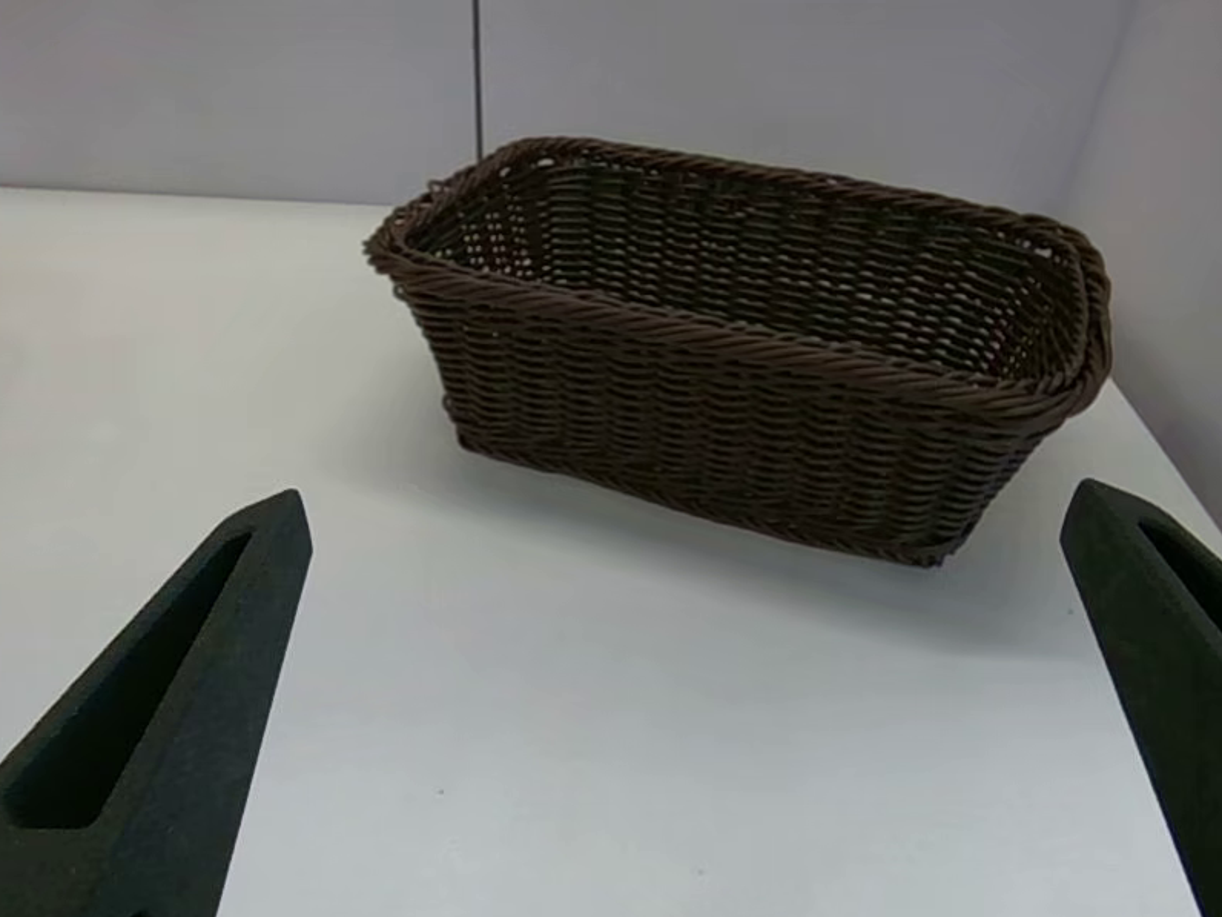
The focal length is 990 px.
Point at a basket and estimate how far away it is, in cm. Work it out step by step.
Location: (785, 347)
Edges: (385, 274), (1079, 410)
Apparent size = sqrt((1079 - 385)^2 + (410 - 274)^2) = 707 px
Real size: about 25.7 cm
Distance from the camera = focal length * real size / apparent size = 990 * 25.7 / 707 = 36.0 cm
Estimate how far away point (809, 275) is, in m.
0.504
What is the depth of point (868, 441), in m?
0.358
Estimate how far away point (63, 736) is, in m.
0.083
